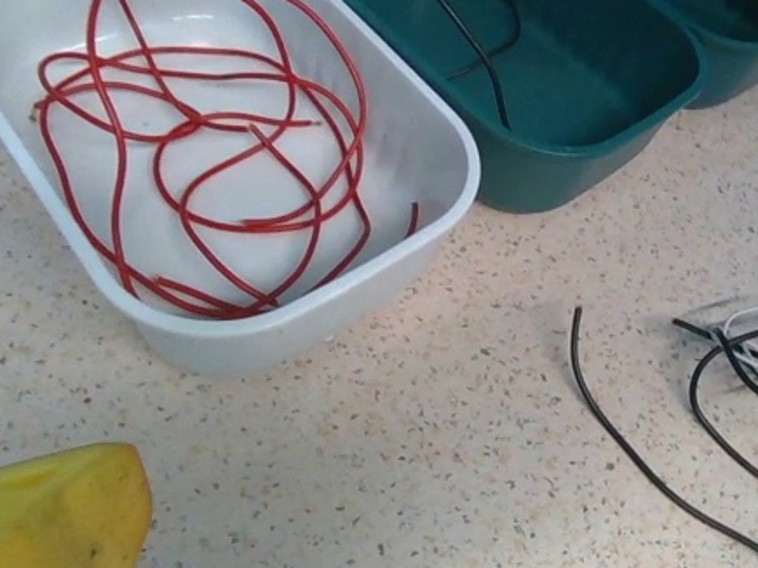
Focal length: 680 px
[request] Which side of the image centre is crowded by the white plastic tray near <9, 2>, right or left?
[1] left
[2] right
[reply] [1] left
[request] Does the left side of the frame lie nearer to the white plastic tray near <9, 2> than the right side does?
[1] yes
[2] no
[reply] [1] yes
